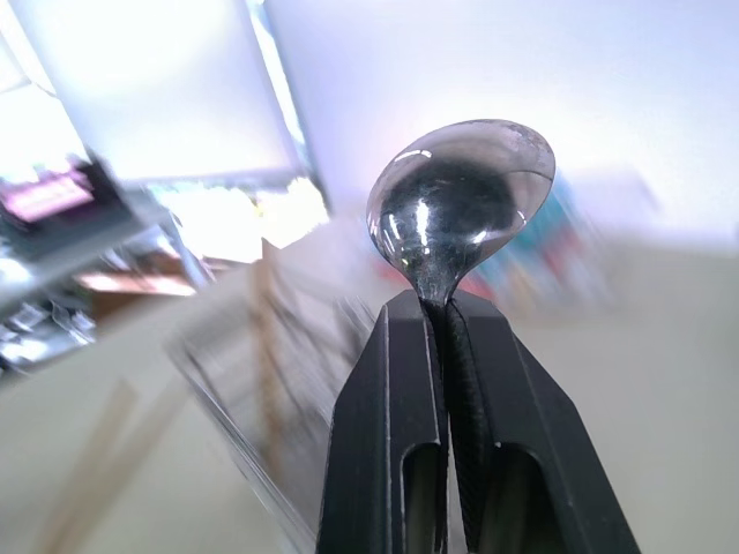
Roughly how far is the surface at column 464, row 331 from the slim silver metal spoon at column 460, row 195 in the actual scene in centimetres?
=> 4.0 cm
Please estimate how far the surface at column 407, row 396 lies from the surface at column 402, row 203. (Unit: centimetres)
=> 5.7 cm
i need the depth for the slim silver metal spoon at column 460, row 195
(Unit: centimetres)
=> 10.5 cm
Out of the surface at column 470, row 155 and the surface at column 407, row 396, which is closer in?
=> The surface at column 407, row 396
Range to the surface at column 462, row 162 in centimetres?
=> 10.9 cm
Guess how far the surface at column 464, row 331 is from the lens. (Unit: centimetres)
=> 7.6 cm
